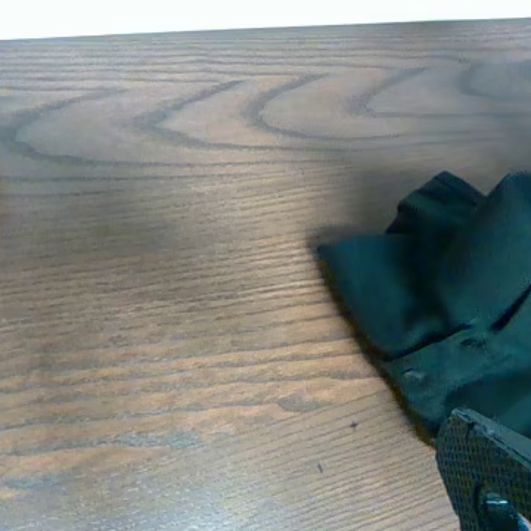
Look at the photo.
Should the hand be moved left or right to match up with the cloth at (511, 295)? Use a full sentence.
For alignment with the cloth at (511, 295), the direction of travel is right.
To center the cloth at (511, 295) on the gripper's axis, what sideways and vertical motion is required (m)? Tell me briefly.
The gripper should go 0.191 metres right and 0.079 metres down.
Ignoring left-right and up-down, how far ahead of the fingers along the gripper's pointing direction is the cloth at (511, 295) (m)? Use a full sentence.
Along the gripper's pointing direction, the cloth at (511, 295) lies ahead of the fingertips by 0.196 metres.
